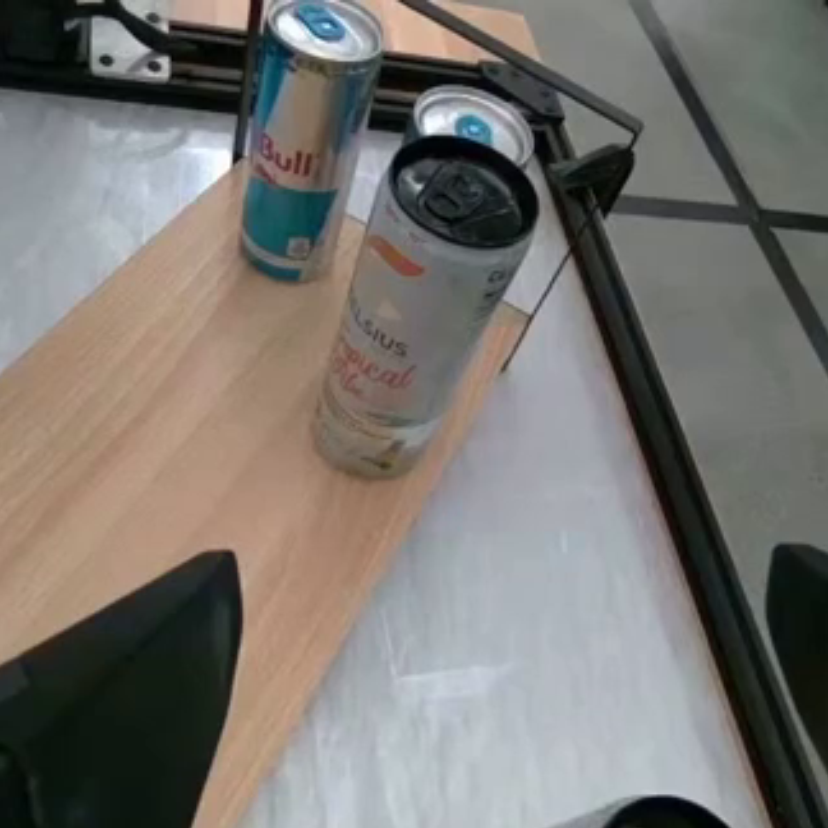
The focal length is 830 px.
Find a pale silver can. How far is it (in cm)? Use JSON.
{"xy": [410, 307], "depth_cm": 30.0}
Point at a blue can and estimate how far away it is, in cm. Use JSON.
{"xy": [290, 139], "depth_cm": 36.3}
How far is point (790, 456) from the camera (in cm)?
188.1
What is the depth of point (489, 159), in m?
0.298
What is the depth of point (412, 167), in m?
0.282
